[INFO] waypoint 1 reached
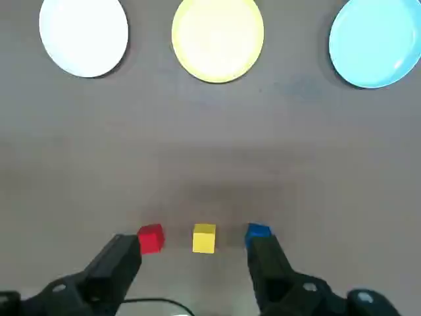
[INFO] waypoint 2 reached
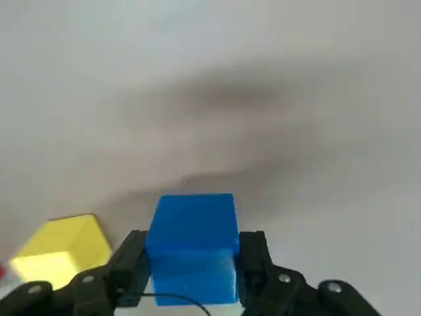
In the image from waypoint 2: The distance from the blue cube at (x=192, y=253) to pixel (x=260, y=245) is 3.3 centimeters.
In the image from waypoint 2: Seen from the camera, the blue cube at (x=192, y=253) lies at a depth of 11.9 centimeters.
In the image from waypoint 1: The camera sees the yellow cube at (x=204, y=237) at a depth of 56.8 centimeters.
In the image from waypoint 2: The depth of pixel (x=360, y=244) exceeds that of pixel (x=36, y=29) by 7.7 centimeters.
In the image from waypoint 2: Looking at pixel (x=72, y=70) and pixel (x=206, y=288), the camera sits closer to pixel (x=206, y=288).
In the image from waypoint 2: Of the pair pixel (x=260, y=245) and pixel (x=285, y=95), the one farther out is pixel (x=285, y=95).
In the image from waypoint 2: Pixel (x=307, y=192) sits 22.5 centimeters from the camera.
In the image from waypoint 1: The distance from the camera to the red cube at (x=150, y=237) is 57.2 centimeters.
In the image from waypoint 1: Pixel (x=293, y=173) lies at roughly 57.8 centimeters from the camera.
